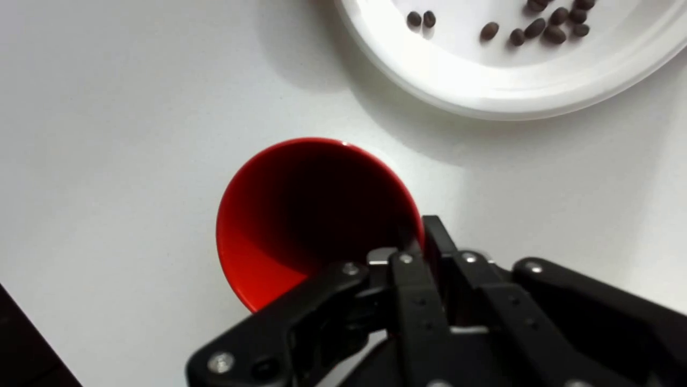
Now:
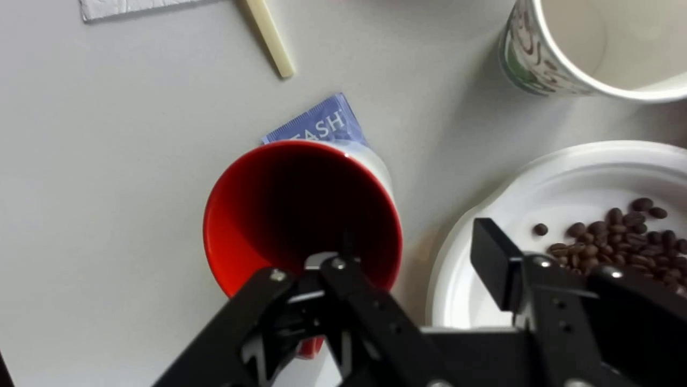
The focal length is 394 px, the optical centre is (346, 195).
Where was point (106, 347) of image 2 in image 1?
[49, 187]
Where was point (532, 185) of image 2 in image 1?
out of view
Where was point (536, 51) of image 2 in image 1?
out of view
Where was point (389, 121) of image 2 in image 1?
out of view
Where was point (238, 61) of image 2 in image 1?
out of view
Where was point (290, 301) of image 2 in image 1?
on the gripper
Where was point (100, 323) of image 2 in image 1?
[35, 163]
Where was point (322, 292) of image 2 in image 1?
on the gripper
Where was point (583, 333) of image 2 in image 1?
on the gripper
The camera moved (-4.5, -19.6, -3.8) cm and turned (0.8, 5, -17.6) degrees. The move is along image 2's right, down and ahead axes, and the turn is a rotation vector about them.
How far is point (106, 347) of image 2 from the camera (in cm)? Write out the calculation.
In image 1: (49, 187)
Lens distortion: small
Corrected for the turn = (49, 187) rotated by (-0.8, -5, 17.6) degrees = (9, 91)
Disparity in y = 91 - 347 = -256 px
Pixels from centre = 91 - 195 = -104 px
Depth = (focal length × move down - pixels from centre × move ahead) / disparity = (394 × (-19.6) - (-104) × (-3.8)) / (-256) = (-7722.4 - 395.2) / (-256) = -8117.6 / (-256) = 31.7 cm
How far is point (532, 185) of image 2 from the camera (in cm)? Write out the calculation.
In image 1: out of view, so can't triangulate
Depth ≈ 24.1 cm
